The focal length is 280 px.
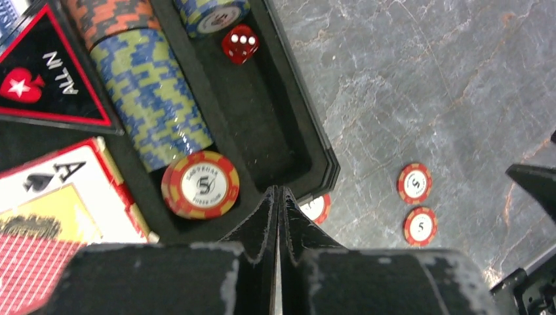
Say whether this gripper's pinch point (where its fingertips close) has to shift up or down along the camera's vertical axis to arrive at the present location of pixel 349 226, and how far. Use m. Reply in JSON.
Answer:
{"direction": "down", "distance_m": 0.044}

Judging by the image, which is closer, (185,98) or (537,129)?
(185,98)

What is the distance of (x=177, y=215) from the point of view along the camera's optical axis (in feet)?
0.549

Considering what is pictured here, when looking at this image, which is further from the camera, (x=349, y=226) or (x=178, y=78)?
(x=349, y=226)

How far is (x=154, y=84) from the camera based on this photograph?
0.140 metres

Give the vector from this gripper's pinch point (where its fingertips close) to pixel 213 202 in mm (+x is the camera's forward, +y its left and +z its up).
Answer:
(20, 39, -8)

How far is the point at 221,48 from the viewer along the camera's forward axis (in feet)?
0.610

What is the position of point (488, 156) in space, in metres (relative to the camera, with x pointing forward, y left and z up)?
(0.302, -0.221, 0.002)

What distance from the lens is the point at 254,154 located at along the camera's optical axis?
195mm

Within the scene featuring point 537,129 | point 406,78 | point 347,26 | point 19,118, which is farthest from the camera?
point 537,129

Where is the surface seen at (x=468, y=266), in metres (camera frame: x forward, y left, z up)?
(0.033, -0.022, -0.013)

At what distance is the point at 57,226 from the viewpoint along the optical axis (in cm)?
13.7

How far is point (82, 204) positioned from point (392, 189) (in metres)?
0.242

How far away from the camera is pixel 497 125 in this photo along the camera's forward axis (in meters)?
0.303

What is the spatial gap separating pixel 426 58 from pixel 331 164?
6.67 inches

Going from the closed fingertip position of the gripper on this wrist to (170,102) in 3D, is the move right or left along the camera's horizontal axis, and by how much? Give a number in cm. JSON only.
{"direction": "left", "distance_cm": 5.4}

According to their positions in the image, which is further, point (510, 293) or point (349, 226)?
point (510, 293)

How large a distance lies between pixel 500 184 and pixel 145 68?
0.359 meters

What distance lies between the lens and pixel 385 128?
0.263 meters

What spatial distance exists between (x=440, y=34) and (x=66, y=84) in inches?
12.04

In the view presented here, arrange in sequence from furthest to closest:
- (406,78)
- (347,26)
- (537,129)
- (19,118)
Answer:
(537,129) → (406,78) → (347,26) → (19,118)

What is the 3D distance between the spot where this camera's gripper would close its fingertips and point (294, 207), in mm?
38

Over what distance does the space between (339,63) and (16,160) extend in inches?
8.85

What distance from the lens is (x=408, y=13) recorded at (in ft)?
0.864

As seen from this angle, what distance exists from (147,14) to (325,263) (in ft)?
0.520

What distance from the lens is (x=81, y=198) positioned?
13.9 cm

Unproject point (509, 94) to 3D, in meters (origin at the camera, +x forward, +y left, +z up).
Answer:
(0.306, -0.247, 0.069)
